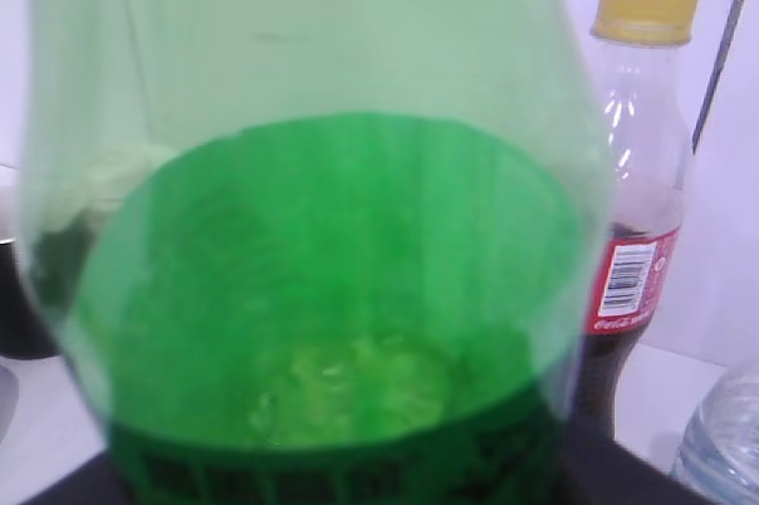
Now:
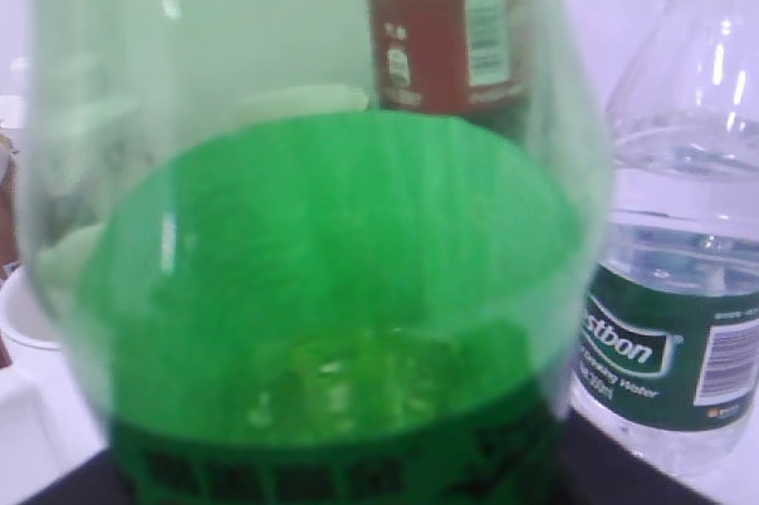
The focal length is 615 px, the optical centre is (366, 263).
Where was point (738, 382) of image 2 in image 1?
out of view
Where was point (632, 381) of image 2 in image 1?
out of view
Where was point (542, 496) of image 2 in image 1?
on the gripper
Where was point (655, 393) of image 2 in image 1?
out of view
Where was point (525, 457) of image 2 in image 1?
on the gripper
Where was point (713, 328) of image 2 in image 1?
out of view
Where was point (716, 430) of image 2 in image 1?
out of view
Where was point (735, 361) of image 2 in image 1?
out of view
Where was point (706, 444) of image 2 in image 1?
out of view
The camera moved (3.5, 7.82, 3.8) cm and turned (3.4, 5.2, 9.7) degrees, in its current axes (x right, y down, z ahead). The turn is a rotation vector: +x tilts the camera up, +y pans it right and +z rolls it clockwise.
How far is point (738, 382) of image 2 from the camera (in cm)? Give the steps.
In image 1: out of view, so can't triangulate
Depth ≈ 16.9 cm
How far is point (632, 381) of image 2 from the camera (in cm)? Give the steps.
In image 1: out of view, so can't triangulate
Depth ≈ 17.5 cm
